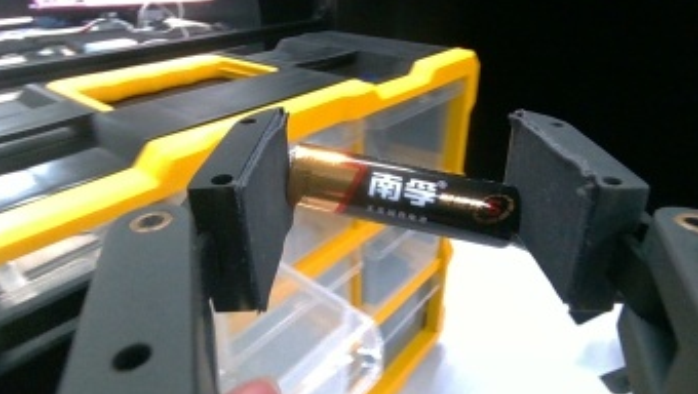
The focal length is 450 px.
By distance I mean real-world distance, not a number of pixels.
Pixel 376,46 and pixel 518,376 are 0.36 meters apart.
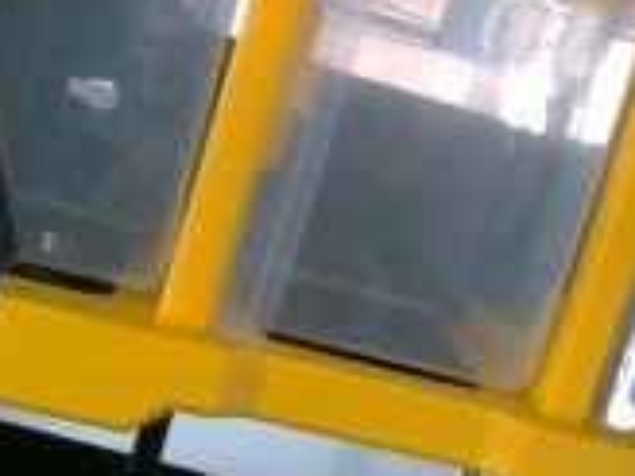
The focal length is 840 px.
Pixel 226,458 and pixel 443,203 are 1.15 meters apart.
